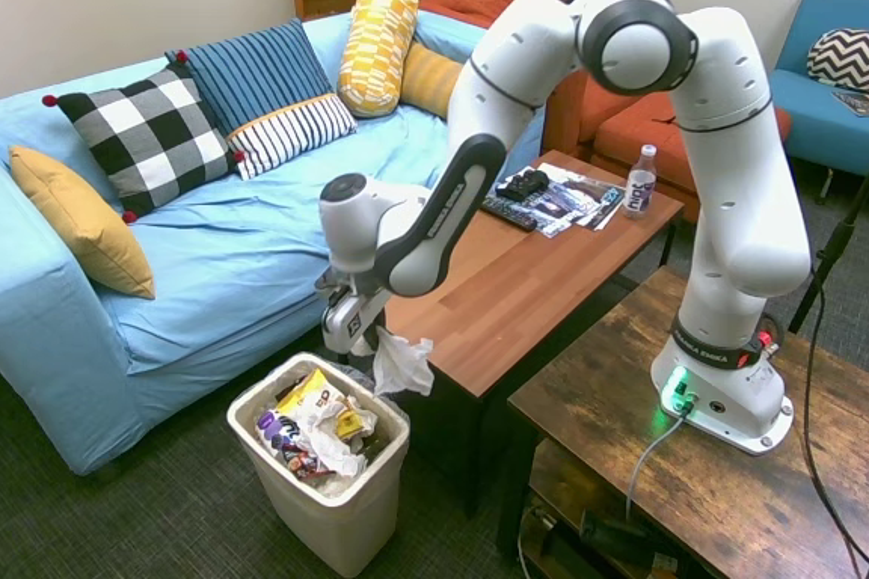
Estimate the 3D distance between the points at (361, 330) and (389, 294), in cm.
8.6
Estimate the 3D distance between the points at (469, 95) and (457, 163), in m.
0.085
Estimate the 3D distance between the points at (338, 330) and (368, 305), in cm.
7.0
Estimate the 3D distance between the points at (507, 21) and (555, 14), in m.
0.060
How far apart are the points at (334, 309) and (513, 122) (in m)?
0.387
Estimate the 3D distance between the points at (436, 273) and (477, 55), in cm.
28.9
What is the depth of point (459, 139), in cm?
73.8
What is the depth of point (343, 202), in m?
0.822
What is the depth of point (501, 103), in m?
0.725
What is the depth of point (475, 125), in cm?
72.9
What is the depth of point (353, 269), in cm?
88.7
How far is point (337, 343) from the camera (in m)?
0.917
